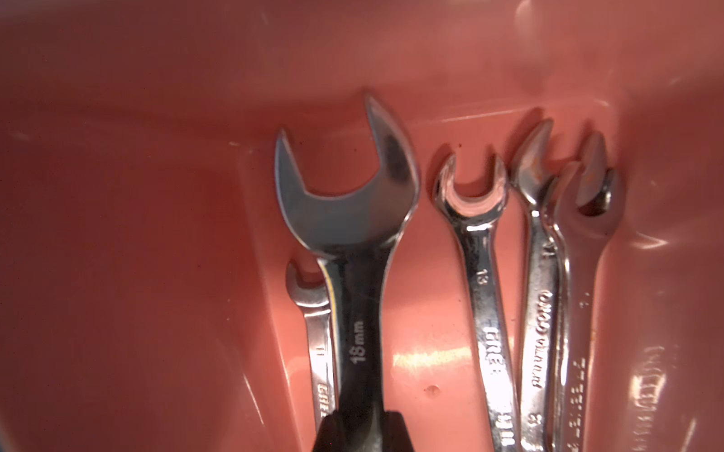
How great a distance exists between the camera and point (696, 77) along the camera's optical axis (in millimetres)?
87

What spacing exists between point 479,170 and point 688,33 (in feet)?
0.194

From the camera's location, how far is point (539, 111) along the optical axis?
0.101 metres

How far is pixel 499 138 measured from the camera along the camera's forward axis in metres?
0.105

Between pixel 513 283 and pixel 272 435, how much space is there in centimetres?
11.6

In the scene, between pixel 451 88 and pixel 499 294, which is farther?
pixel 499 294

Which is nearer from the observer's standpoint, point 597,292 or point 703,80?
point 703,80

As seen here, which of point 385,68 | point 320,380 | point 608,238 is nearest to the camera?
point 385,68

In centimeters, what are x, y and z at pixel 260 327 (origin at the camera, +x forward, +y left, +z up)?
(12.2, 4.0, -3.8)

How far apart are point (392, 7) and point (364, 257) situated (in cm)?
5.6

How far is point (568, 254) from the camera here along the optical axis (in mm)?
107

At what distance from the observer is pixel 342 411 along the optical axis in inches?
3.32

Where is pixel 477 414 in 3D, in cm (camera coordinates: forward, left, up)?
(13.3, -5.2, -8.0)

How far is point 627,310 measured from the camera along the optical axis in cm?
11.2

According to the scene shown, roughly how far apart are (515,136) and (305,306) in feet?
0.327

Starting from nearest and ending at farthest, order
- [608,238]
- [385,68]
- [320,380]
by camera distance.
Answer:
1. [385,68]
2. [608,238]
3. [320,380]

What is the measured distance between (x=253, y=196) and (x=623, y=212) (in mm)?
134

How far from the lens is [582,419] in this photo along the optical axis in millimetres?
126

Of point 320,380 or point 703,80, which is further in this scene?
point 320,380

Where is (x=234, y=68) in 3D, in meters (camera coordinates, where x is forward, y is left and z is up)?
(0.075, 0.030, 0.035)

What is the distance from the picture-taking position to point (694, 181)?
96 millimetres

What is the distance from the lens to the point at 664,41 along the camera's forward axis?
0.260ft
